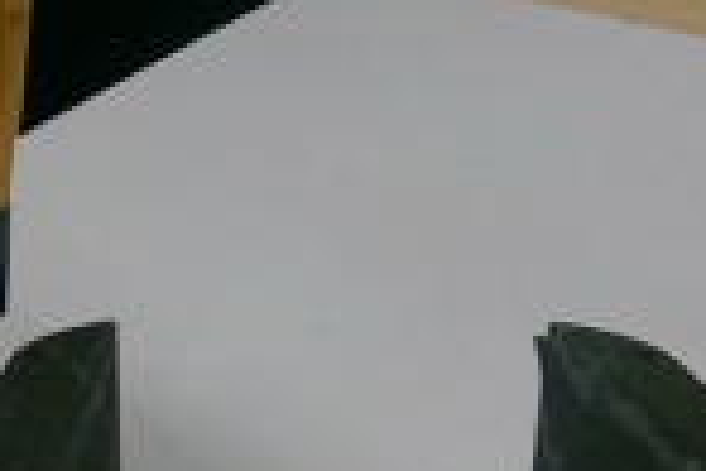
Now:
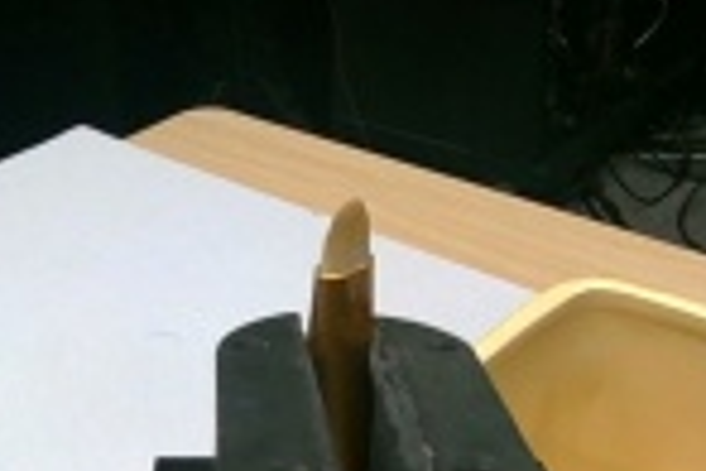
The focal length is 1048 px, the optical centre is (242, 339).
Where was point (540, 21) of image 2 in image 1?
out of view
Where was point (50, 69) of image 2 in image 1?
out of view
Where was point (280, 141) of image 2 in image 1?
out of view
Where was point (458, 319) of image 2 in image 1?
out of view
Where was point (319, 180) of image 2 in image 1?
out of view
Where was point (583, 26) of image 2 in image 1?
out of view
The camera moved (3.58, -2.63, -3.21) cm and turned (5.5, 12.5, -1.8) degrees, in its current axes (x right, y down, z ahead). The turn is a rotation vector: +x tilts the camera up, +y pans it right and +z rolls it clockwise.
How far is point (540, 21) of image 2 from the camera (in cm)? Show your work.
In image 1: out of view, so can't triangulate
Depth ~ 157.8 cm
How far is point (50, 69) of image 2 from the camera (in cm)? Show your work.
In image 1: out of view, so can't triangulate
Depth ~ 149.4 cm
